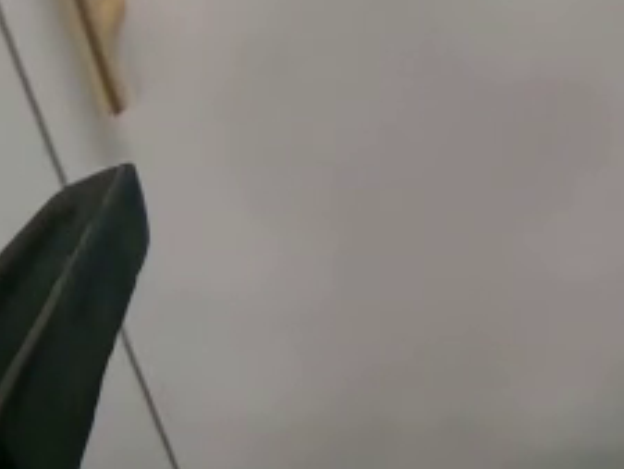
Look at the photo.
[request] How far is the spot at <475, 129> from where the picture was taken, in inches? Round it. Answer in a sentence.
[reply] From the viewpoint of this photo, the spot at <475, 129> is 13 inches away.
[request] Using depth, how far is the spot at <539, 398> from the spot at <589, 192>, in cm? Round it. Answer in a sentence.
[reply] The real-world distance between the spot at <539, 398> and the spot at <589, 192> is approximately 14 centimeters.
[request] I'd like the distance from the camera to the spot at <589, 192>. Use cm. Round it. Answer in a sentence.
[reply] The spot at <589, 192> lies at roughly 34 centimeters from the camera.
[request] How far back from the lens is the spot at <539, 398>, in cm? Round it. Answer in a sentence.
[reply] The spot at <539, 398> appears at a camera distance of 44 centimeters.
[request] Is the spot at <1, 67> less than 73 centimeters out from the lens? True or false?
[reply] True.
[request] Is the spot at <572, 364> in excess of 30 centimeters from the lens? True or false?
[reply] True.
